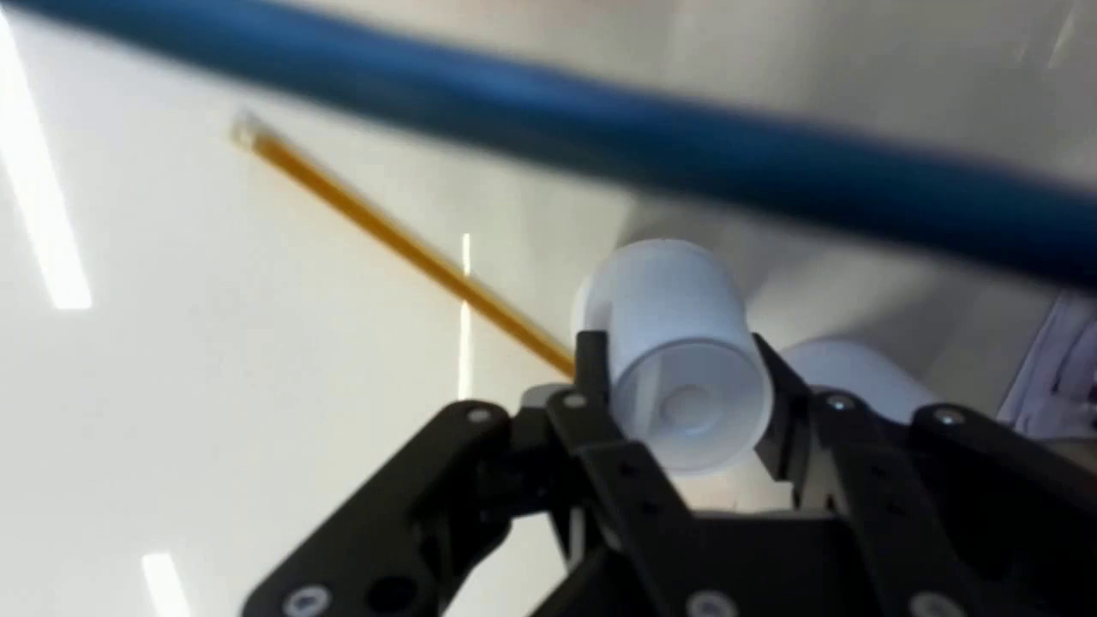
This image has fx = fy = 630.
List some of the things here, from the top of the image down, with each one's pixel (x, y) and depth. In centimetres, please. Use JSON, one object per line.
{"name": "yellow pencil", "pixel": [250, 133], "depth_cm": 16.5}
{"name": "white rounded object", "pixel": [856, 368], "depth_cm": 21.2}

